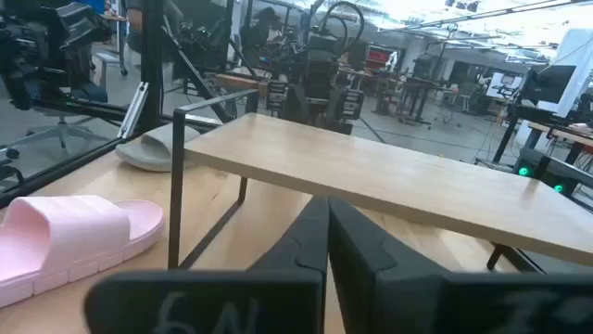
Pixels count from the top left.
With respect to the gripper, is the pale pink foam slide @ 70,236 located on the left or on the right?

Pretty sure it's left.

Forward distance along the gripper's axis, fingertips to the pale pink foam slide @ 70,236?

13.3cm in the pointing direction.

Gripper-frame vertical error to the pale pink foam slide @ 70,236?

Move the gripper 9.9cm down.

